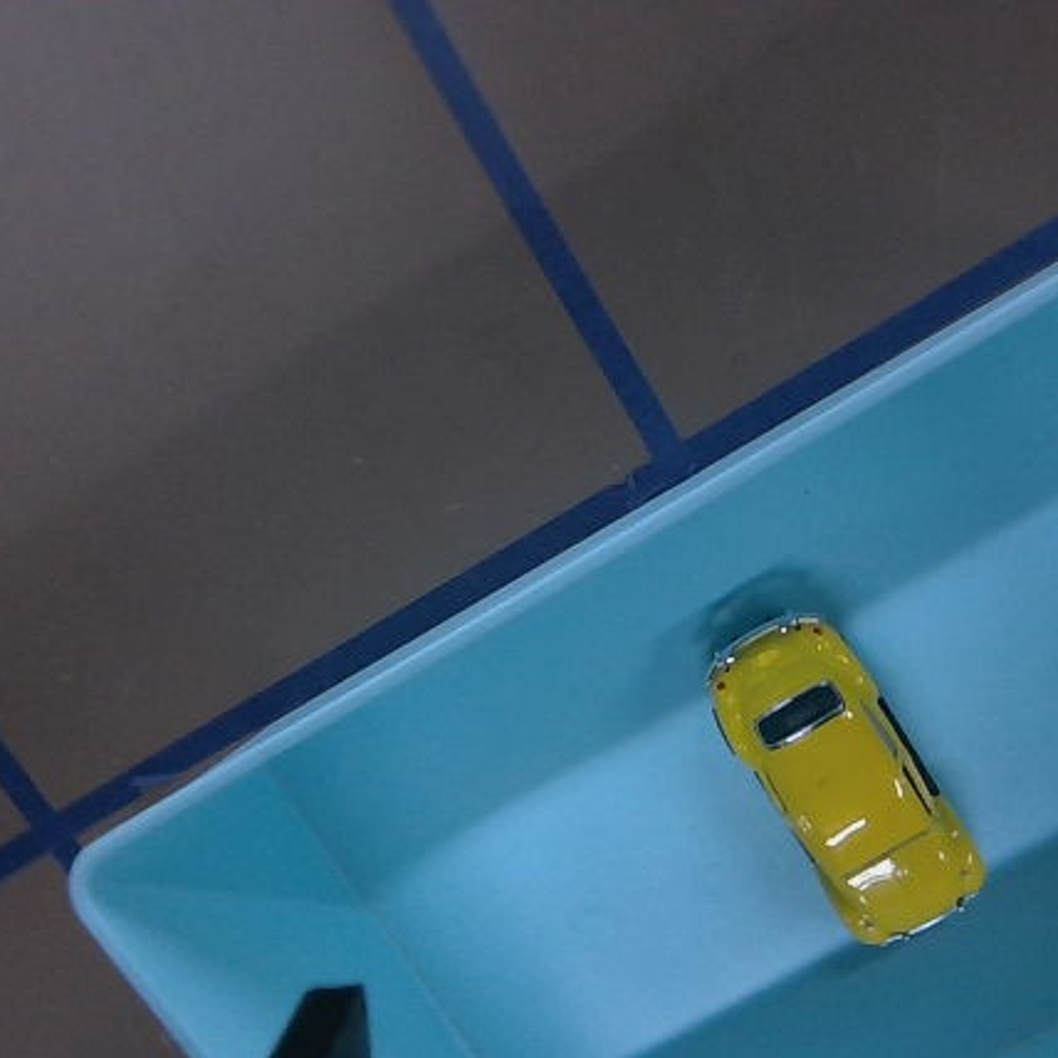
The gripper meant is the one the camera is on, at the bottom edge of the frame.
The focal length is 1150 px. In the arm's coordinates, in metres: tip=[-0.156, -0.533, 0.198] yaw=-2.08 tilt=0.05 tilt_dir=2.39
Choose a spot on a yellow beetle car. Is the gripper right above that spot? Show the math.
Yellow beetle car: at (802, 710)
Where the gripper would land: (675, 673)
Gap right in the image: about 0.035 m
Gap up in the image: about -0.003 m
Image right, in the arm's axes = (cos(yaw), sin(yaw)) = (cos(-2.08), sin(-2.08)) = (-0.487, -0.873)
Image up, in the arm's axes = (-sin(yaw), cos(yaw)) = (0.873, -0.487)
Move = gap right * image right + gap up * image up = 0.035 * (-0.487, -0.873) + (-0.003) * (0.873, -0.487) = (-0.020, -0.029) m
New position = tip + move = (-0.156, -0.533) + (-0.020, -0.029) = (-0.176, -0.562) m
Distance to move = sqrt((-0.020)^2 + (-0.029)^2) = 0.035 m
Lined up (within 0.02 m)? 0.035 >= 0.02, so no
